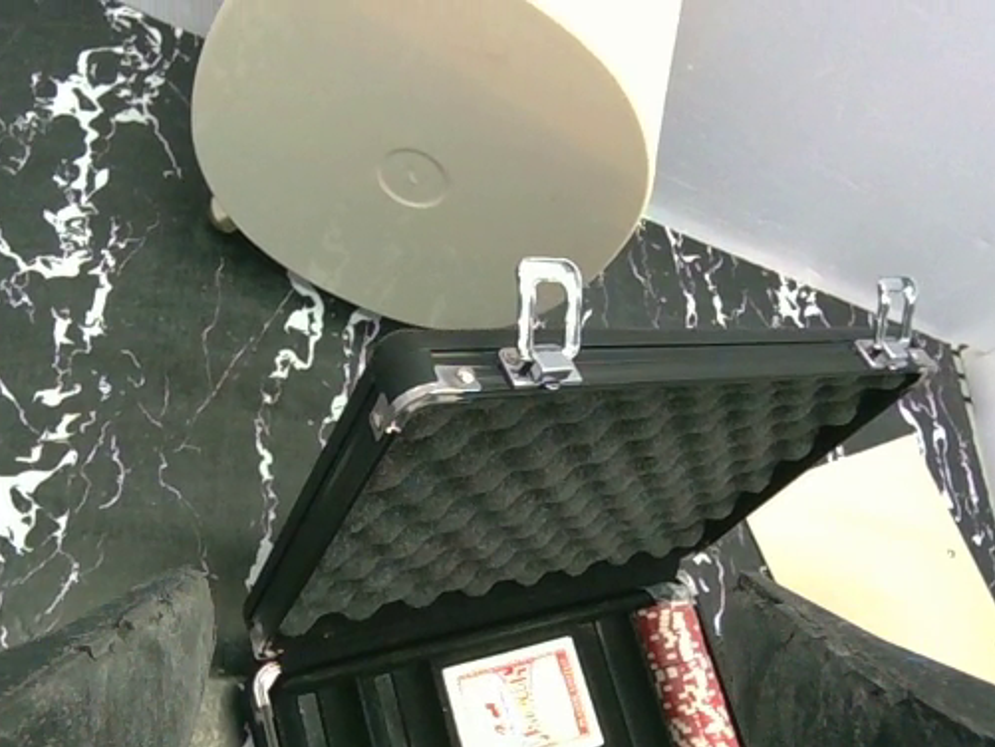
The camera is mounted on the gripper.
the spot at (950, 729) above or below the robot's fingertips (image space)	Below.
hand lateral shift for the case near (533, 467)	Right by 1.0in.
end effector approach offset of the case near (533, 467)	6.1in.
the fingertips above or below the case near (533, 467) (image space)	Below.
